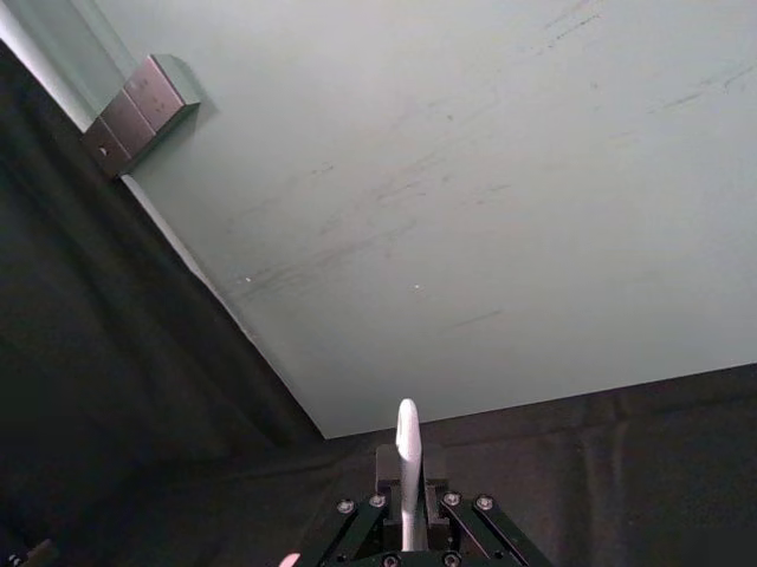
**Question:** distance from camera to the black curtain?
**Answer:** approx. 88.6 cm

